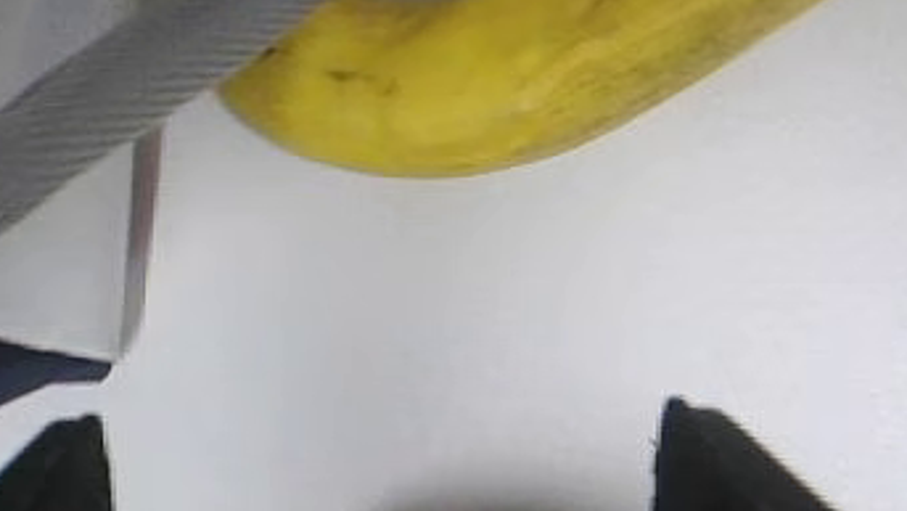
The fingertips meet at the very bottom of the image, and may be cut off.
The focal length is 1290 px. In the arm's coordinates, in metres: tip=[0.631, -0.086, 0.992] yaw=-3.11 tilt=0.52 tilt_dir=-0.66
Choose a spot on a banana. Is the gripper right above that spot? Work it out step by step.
Banana: pixel (469, 99)
Spot straight below the gripper: (706, 255)
Offset right in the image: about -0.044 m
Offset up in the image: about 0.036 m
Image right, in the arm's axes = (cos(yaw), sin(yaw)) = (cos(-3.11), sin(-3.11)) = (-1.000, -0.032)
Image up, in the arm's axes = (-sin(yaw), cos(yaw)) = (0.032, -1.000)
Move = offset right * image right + offset up * image up = -0.044 * (-1.000, -0.032) + 0.036 * (0.032, -1.000) = (0.045, -0.035) m
Target = tip + move = (0.631, -0.086) + (0.045, -0.035) = (0.676, -0.121) m
Distance to move = sqrt(0.045^2 + (-0.035)^2) = 0.057 m
Lined up (within 0.02 m)? 0.057 >= 0.02, so no
